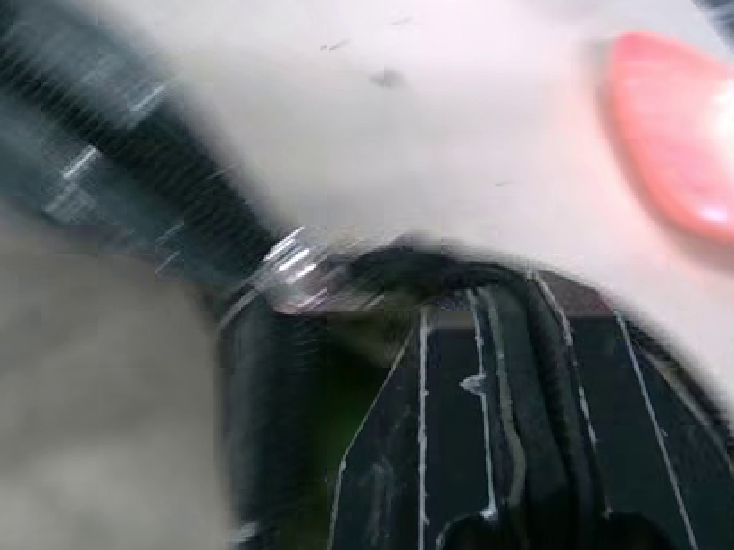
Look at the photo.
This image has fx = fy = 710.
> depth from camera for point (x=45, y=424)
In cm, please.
Around 18.6 cm.
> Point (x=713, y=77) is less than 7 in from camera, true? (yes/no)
No.
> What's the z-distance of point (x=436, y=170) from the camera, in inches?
Somewhere near 11.9 in.
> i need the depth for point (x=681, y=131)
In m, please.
That's 0.392 m.
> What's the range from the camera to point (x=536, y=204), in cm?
Roughly 31.9 cm from the viewpoint.
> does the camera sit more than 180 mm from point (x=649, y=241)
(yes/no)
Yes.
